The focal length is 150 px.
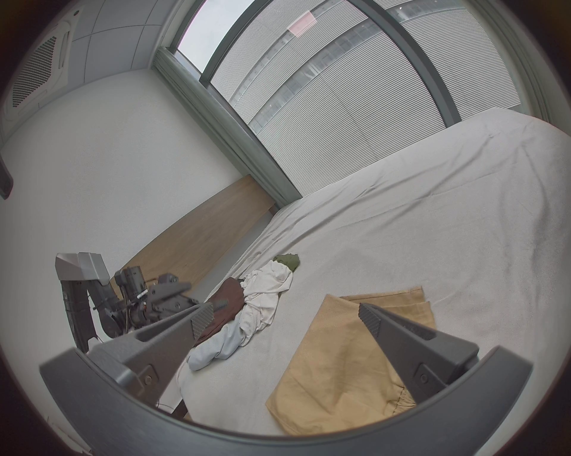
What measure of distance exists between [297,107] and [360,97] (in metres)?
0.477

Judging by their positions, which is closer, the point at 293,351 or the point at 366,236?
the point at 293,351

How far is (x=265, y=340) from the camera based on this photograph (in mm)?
349

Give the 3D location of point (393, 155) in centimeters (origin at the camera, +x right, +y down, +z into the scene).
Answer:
(67.2, -45.4, 77.0)

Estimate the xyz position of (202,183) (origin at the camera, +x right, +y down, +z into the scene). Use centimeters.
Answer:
(-67.8, -37.2, 116.1)

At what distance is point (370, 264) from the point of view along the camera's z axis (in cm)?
33.0

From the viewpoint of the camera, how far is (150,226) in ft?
2.678

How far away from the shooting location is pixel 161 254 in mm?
783

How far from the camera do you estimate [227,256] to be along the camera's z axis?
1.080 m

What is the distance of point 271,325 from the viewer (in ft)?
1.251

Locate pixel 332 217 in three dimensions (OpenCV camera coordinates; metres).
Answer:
(0.208, -0.048, 0.646)

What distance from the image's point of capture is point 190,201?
105.5cm

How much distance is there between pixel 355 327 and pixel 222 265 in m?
0.999

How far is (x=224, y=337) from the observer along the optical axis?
0.396m

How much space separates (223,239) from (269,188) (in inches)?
25.96

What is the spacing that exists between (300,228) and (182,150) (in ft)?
3.980

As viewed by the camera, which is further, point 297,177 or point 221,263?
point 297,177

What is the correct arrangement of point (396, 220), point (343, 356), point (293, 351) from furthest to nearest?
point (396, 220) > point (293, 351) > point (343, 356)

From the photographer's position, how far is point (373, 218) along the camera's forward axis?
0.450 metres

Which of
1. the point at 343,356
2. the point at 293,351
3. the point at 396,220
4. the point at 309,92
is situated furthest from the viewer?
the point at 309,92

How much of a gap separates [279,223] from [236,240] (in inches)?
13.74

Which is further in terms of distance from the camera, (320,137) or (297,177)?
(297,177)

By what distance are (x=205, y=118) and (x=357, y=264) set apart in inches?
66.88
